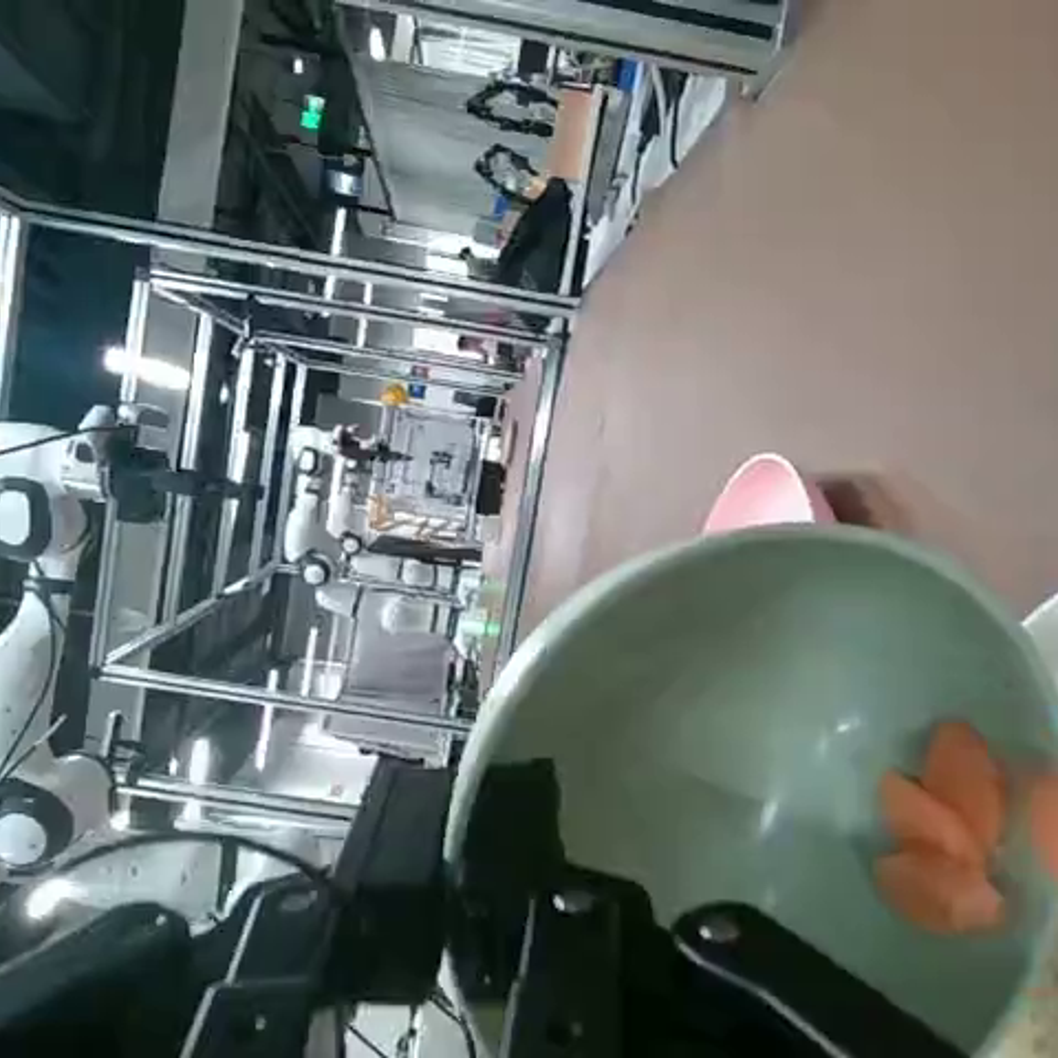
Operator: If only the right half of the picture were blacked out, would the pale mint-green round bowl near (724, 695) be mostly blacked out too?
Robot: yes
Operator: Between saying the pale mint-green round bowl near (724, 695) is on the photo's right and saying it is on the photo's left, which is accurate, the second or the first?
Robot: the first
